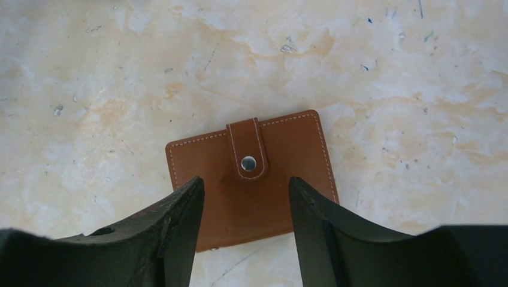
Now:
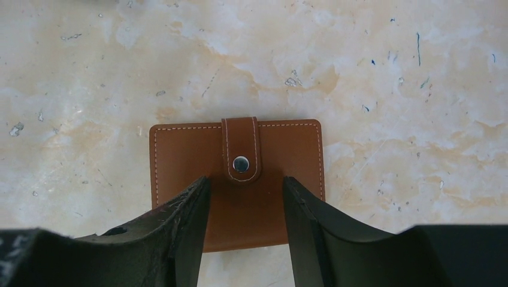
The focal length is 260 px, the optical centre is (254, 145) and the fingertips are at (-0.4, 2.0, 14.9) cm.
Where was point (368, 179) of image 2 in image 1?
[371, 138]
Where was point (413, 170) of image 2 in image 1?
[421, 127]
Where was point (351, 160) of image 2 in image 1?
[352, 120]
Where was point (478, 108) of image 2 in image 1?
[494, 57]
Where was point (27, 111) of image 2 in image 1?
[64, 94]
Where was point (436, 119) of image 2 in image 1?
[444, 73]
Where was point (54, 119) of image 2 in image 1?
[85, 99]
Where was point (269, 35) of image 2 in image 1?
[263, 6]
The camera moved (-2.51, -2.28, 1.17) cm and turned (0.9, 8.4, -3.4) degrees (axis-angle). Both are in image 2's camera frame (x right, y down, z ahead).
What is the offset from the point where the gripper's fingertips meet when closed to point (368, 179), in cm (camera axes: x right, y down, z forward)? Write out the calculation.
Same point in image 1: (371, 138)
Lens distortion: small
Without the rotation = (371, 138) rotated by (-0.9, -8.4, 3.4) degrees = (328, 148)
Shift in x = 328 - 368 = -40 px
Pixels from centre = 328 - 254 = 74 px
Depth = (focal length * move right - pixels from centre * move ahead) / shift = (260 * (-2.51) - 74 * 1.17) / (-40) = (-652.6 - 86.58) / (-40) = -739.18 / (-40) = 18.5 cm
Right of the camera = (x - centre x) * depth / focal length = (368 - 254) * 18.5 / 260 = 8.1 cm
Down from the camera = (y - centre y) * depth / focal length = (179 - 145) * 18.5 / 260 = 2.4 cm
Offset = (right, down, depth) - fingertips = (8.1, 2.4, 18.5) - (-0.4, 2.0, 14.9) = (8.5, 0.4, 3.6) cm
Between the fingers? no
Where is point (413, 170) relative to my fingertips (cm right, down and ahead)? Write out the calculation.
Same point in image 1: (421, 127)
Lens distortion: small
Without the rotation = (421, 127) rotated by (-0.9, -8.4, 3.4) degrees = (372, 140)
Shift in x = 372 - 413 = -41 px
Pixels from centre = 372 - 254 = 118 px
Depth = (focal length * move right - pixels from centre * move ahead) / shift = (260 * (-2.51) - 118 * 1.17) / (-41) = (-652.6 - 138.06) / (-41) = -790.66 / (-41) = 19.3 cm
Right of the camera ≈ 12.0 cm
Down from the camera ≈ 1.9 cm
Offset = (right, down, depth) - fingertips = (12.0, 1.9, 19.3) - (-0.4, 2.0, 14.9) = (12.4, -0.1, 4.4) cm
Between the fingers? no
